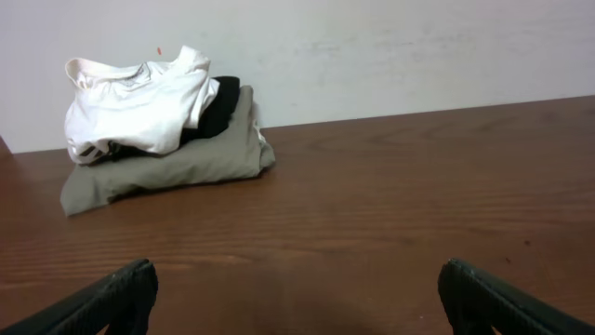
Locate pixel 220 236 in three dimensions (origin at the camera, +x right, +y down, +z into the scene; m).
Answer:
(-0.093, 0.081, 0.357)

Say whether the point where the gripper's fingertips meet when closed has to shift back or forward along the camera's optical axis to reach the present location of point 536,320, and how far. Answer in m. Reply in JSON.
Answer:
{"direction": "back", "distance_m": 0.036}

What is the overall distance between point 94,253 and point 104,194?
101mm

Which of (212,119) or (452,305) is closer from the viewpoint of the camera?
(452,305)

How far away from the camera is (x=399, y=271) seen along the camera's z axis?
11.58 inches

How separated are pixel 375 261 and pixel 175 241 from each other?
229 millimetres

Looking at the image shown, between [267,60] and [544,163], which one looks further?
[267,60]

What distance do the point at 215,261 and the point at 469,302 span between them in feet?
0.940

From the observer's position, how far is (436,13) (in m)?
0.536

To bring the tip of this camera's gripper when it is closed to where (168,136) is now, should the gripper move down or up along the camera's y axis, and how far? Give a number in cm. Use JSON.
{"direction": "up", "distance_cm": 7.6}

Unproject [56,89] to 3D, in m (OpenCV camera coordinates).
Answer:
(-0.451, -0.145, 0.553)

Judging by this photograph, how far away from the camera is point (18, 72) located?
53.2 centimetres

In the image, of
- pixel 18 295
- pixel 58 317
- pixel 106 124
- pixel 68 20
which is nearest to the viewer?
pixel 58 317

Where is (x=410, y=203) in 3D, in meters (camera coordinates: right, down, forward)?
(0.140, 0.045, 0.381)

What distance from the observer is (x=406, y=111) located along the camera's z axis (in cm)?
62.7

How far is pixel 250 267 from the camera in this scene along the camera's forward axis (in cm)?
31.3

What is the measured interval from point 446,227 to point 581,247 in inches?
4.90

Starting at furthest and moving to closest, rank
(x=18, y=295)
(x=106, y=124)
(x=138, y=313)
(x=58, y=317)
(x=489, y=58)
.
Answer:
1. (x=489, y=58)
2. (x=106, y=124)
3. (x=18, y=295)
4. (x=138, y=313)
5. (x=58, y=317)

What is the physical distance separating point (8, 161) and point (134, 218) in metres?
0.401

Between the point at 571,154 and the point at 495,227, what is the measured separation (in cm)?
23.4

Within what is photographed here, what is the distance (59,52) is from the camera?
1.712 ft

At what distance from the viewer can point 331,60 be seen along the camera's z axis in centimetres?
56.5

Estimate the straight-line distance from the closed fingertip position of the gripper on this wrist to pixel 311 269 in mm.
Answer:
221

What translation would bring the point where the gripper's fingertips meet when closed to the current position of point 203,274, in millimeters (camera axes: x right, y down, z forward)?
(-99, 76, 216)

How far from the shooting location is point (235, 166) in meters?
0.435

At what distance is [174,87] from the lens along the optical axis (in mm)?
414

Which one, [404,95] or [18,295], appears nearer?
[18,295]
